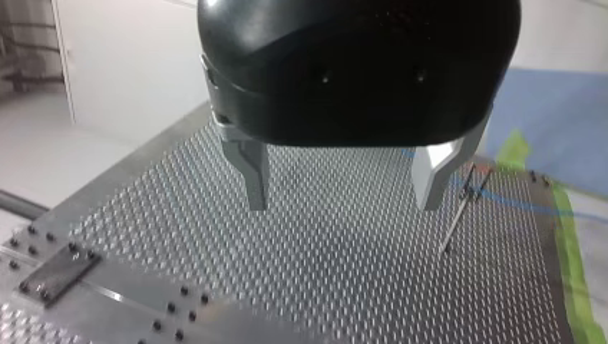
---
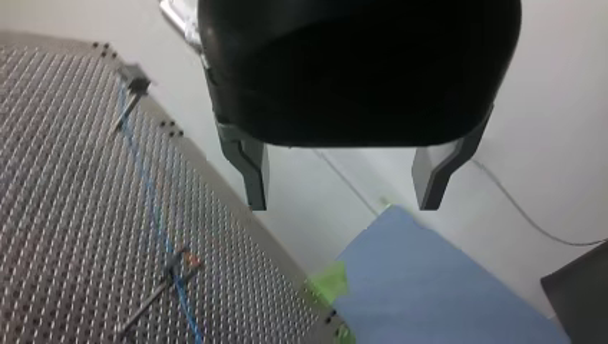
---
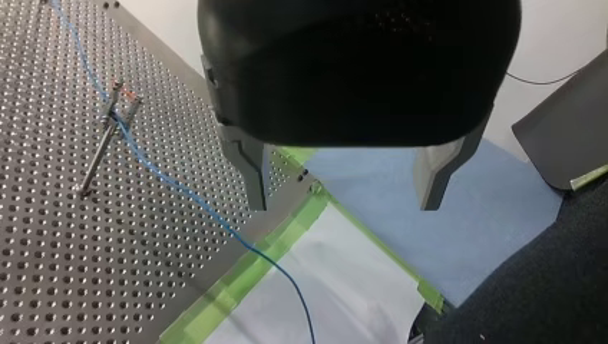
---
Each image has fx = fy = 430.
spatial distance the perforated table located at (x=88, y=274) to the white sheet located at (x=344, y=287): 403mm
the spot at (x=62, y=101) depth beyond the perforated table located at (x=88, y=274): 141mm
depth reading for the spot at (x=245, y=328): 555mm
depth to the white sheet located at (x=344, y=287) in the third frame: 734mm
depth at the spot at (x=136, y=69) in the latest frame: 770mm
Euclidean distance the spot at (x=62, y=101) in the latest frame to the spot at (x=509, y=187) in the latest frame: 1006mm
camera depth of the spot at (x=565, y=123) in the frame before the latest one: 1180mm
